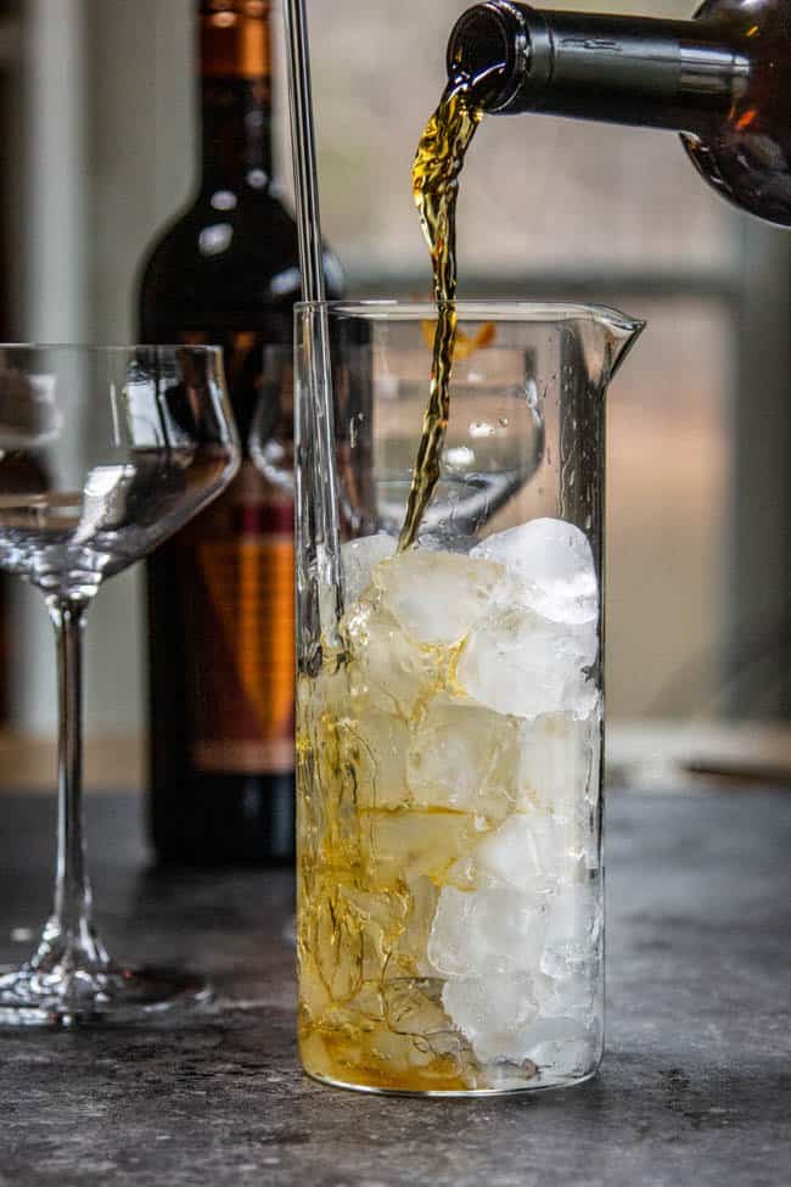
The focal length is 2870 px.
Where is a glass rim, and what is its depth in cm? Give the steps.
Pixel: (473, 309)
Edges: (293, 307), (644, 322)
Size in the image = sqrt((644 - 293)**2 + (322 - 307)**2) = 351 px
Physical size ~ 9.0 cm
Depth = focal length * physical size / size in the image = 2870 * 9.0 / 351 = 73.6 cm
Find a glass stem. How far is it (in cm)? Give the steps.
Pixel: (72, 845)
Edges: (65, 597), (72, 962)
Size in the image = sqrt((72 - 65)**2 + (962 - 597)**2) = 365 px
Physical size ~ 11.1 cm
Depth = focal length * physical size / size in the image = 2870 * 11.1 / 365 = 87.3 cm
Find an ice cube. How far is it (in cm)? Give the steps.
Pixel: (527, 664)
Edges: (461, 653), (593, 682)
Size in the image = sqrt((593 - 461)**2 + (682 - 653)**2) = 135 px
Physical size ~ 3.4 cm
Depth = focal length * physical size / size in the image = 2870 * 3.4 / 135 = 72.3 cm
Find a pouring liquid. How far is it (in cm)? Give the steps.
Pixel: (442, 248)
Edges: (405, 548), (453, 80)
Size in the image = sqrt((453 - 405)**2 + (548 - 80)**2) = 470 px
Physical size ~ 12.4 cm
Depth = focal length * physical size / size in the image = 2870 * 12.4 / 470 = 75.7 cm
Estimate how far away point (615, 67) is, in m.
0.770
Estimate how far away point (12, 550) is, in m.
0.843
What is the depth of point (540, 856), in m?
0.724
